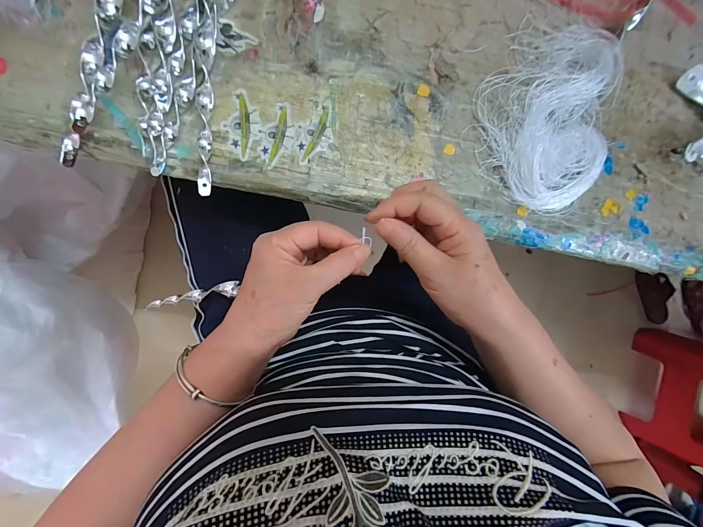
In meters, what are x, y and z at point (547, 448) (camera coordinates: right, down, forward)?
(0.117, 0.110, 0.188)

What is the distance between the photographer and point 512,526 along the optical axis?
0.495ft

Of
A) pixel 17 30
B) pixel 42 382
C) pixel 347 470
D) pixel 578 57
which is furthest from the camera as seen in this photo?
pixel 42 382

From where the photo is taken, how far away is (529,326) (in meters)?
0.24

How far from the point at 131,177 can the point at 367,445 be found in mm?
603

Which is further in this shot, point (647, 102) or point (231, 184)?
point (647, 102)

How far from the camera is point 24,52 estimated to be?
10.46 inches

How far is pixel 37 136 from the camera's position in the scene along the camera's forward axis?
0.894ft

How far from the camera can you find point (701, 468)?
94.2cm

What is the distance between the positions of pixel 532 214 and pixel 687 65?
0.23 metres

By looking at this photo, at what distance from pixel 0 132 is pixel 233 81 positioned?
7.86 inches

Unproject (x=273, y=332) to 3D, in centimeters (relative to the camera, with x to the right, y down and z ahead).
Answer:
(-5.5, 4.9, 22.2)

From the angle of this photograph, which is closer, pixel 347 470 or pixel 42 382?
pixel 347 470

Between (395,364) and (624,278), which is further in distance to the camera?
(624,278)

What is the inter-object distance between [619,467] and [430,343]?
0.17 meters

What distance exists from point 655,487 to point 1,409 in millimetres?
800

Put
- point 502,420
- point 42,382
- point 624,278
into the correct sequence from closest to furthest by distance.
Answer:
point 502,420, point 42,382, point 624,278

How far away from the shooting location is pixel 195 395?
0.23 metres

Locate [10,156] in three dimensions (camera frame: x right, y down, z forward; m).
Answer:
(-0.511, -0.160, 0.473)

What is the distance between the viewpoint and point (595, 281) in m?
1.12

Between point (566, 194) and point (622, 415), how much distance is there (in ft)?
4.01

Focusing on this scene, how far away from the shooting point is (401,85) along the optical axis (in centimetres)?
31.0

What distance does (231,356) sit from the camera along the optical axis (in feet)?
0.73
